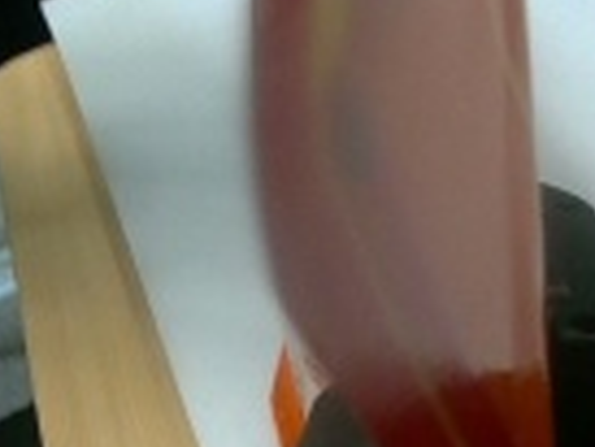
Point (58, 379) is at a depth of 35.5 centimetres.
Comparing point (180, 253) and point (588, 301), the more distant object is point (180, 253).
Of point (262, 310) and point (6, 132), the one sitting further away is point (6, 132).
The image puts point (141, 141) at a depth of 44.0 centimetres.
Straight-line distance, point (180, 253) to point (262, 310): 5.2 centimetres.
